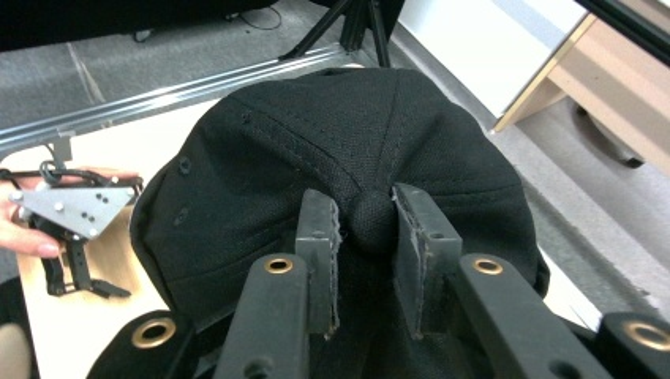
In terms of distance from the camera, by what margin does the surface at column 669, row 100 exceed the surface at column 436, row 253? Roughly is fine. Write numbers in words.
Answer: Ninety-six centimetres
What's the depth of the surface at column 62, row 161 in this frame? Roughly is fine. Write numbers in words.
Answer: Forty-seven centimetres
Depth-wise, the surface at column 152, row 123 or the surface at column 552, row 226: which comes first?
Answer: The surface at column 152, row 123
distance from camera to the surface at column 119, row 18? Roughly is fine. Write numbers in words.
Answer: One hundred thirty centimetres
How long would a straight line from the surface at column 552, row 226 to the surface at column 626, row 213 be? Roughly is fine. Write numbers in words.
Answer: Thirty-nine centimetres
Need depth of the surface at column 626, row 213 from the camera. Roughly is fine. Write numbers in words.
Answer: One hundred forty-three centimetres
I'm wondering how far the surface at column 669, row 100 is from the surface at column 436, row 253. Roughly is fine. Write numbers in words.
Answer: One hundred forty-one centimetres
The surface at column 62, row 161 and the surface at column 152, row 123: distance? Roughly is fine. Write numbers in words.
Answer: Thirteen centimetres
